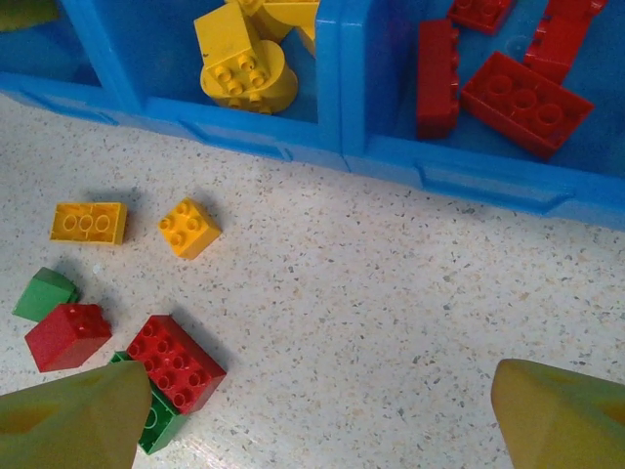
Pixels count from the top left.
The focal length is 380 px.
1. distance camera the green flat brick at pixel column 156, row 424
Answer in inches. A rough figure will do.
10 inches.
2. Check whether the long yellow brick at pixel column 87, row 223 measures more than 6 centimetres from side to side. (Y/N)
N.
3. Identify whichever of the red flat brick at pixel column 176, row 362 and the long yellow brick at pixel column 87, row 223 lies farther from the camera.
The long yellow brick.
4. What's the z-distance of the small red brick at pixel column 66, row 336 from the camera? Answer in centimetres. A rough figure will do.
26 centimetres.
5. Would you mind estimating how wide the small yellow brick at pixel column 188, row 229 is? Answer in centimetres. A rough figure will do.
3 centimetres.
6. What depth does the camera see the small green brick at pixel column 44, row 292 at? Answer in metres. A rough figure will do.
0.28 metres.
